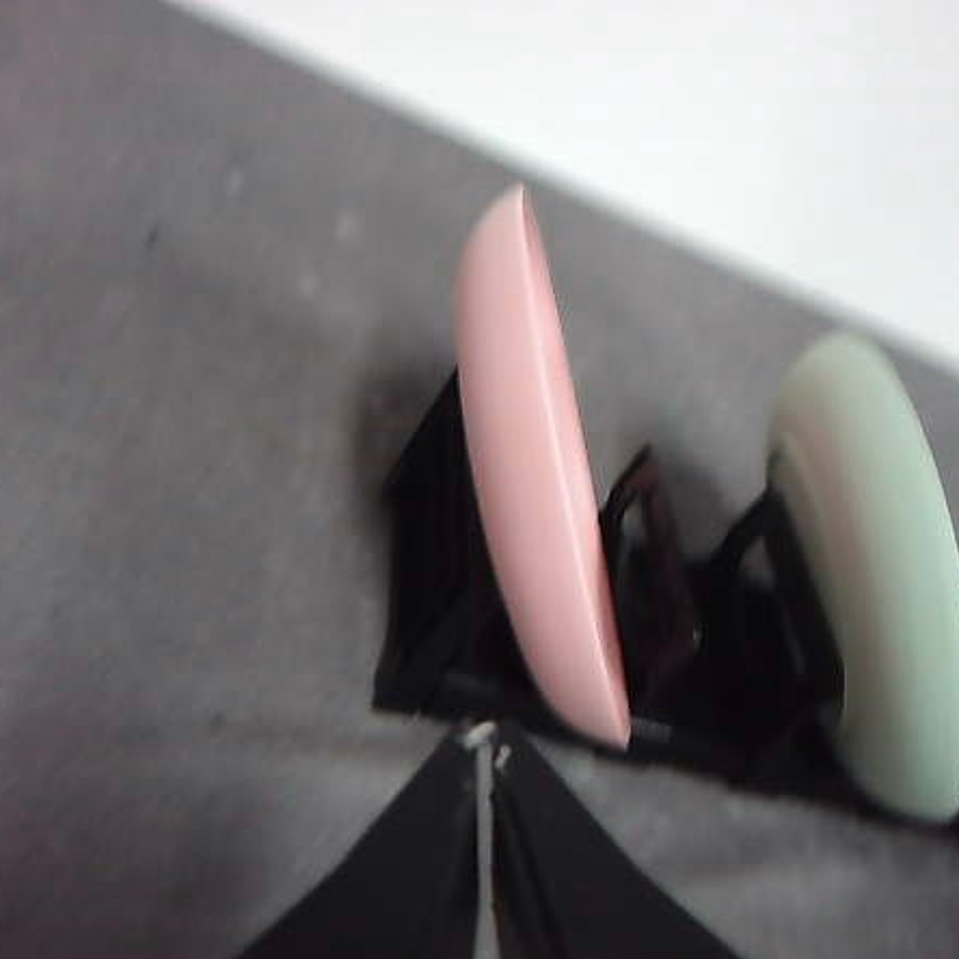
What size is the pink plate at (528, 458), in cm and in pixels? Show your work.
Actual span: about 16.0 cm
Edges: (483, 217), (579, 731)
Apparent span = sqrt((579 - 483)^2 + (731 - 217)^2) = 523 px
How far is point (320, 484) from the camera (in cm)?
41.7
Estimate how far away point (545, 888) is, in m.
0.08
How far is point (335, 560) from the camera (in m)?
0.39
